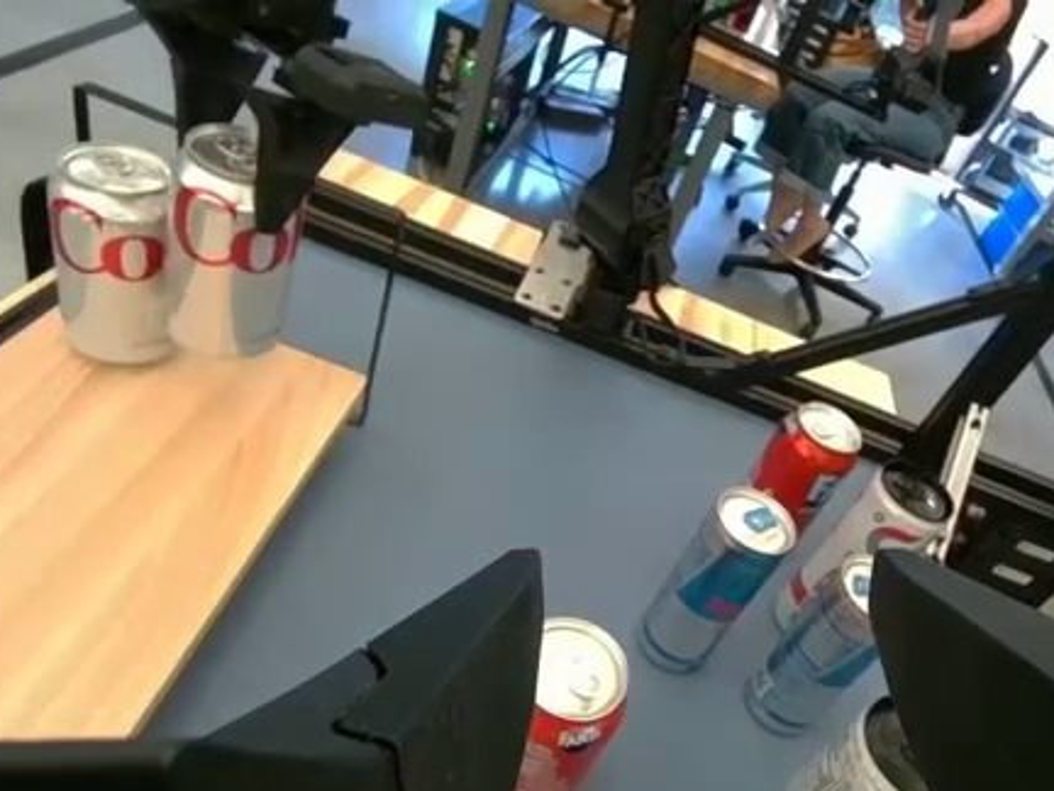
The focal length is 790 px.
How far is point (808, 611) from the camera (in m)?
0.506
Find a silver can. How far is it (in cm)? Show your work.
Position in the image: (108, 184)
Opposite edges: (110, 144), (113, 362)
Size in the image = √((113 - 110)² + (362 - 144)²) = 218 px
Physical size ≈ 13.1 cm
Distance = focal length × physical size / size in the image = 790 × 13.1 / 218 = 47.5 cm
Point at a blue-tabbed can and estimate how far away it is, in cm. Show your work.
Position in the image: (818, 660)
Opposite edges: (793, 624), (860, 673)
Size in the image = √((860 - 793)² + (673 - 624)²) = 83 px
Physical size ≈ 5.0 cm
Distance = focal length × physical size / size in the image = 790 × 5.0 / 83 = 47.6 cm
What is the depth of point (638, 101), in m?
0.623
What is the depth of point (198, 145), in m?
0.416
